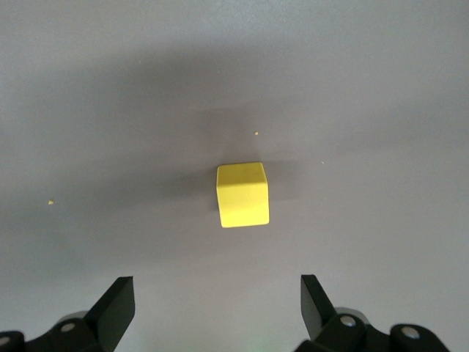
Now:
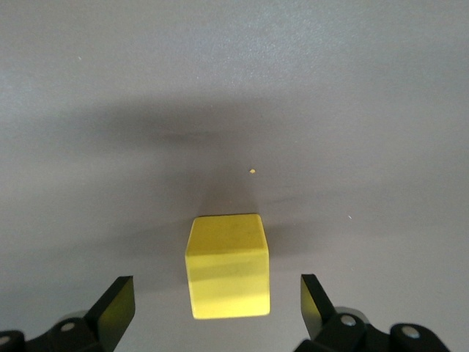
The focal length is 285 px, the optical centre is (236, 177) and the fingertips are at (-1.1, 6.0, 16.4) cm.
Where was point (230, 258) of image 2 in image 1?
[244, 189]
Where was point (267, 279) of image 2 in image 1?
[267, 202]
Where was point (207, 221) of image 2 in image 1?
[227, 167]
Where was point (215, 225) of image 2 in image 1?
[233, 169]
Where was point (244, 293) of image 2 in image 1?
[253, 211]
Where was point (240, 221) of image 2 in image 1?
[249, 166]
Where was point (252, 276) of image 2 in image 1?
[258, 200]
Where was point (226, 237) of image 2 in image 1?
[240, 176]
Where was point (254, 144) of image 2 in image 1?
[257, 115]
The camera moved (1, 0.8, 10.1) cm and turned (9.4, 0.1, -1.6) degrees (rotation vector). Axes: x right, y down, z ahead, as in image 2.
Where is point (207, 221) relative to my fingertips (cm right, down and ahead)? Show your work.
Same point in image 1: (227, 167)
Lens distortion: small
With the camera's turn undone = (227, 167) rotated by (-9.4, -0.1, 1.6) degrees = (226, 214)
Disparity in x = 226 - 207 = 19 px
Pixels from centre = 226 - 236 = -10 px
Depth = (focal length · move right - pixels from centre · move ahead) / disparity = (285 · 1 - (-10) · 10.1) / 19 = (285 - (-101)) / 19 = 386 / 19 = 20.3 cm
Right of the camera = (x - centre x) · depth / focal length = (207 - 236) · 20.3 / 285 = -2.1 cm
Down from the camera = (y - centre y) · depth / focal length = (221 - 177) · 20.3 / 285 = 3.1 cm
Offset = (right, down, depth) - fingertips = (-2.1, 3.1, 20.3) - (-1.1, 6.0, 16.4) = (-1.0, -2.9, 3.9) cm
Between the fingers? no
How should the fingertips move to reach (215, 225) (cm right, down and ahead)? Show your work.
Same point in image 1: (233, 169)
Lens distortion: small
With the camera's turn undone = (233, 169) rotated by (-9.4, -0.1, 1.6) degrees = (232, 216)
Disparity in x = 232 - 215 = 17 px
Pixels from centre = 232 - 236 = -4 px
Depth = (focal length · move right - pixels from centre · move ahead) / disparity = (285 · 1 - (-4) · 10.1) / 17 = (285 - (-40.4)) / 17 = 325.4 / 17 = 19.1 cm
Right of the camera = (x - centre x) · depth / focal length = (215 - 236) · 19.1 / 285 = -1.4 cm
Down from the camera = (y - centre y) · depth / focal length = (225 - 177) · 19.1 / 285 = 3.2 cm
Offset = (right, down, depth) - fingertips = (-1.4, 3.2, 19.1) - (-1.1, 6.0, 16.4) = (-0.3, -2.8, 2.7) cm
Between the fingers? no
